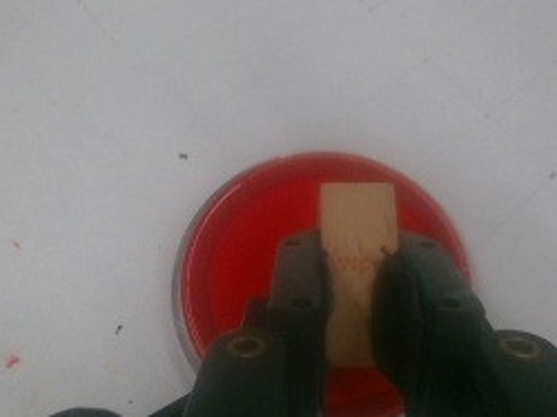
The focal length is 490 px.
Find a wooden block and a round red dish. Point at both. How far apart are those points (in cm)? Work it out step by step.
Wooden block: at (357, 206), depth ≈ 9.8 cm
Round red dish: at (261, 208), depth ≈ 13.4 cm
Gap across the image ≈ 2.3 cm
Depth gap = 13.4 - 9.8 = 3.6 cm
Straight-line distance = sqrt(gap across the image^2 + depth gap^2) = sqrt(2.3^2 + 3.6^2) = 4.3 cm
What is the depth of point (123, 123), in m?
0.15
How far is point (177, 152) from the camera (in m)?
0.15
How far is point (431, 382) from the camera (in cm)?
7.7
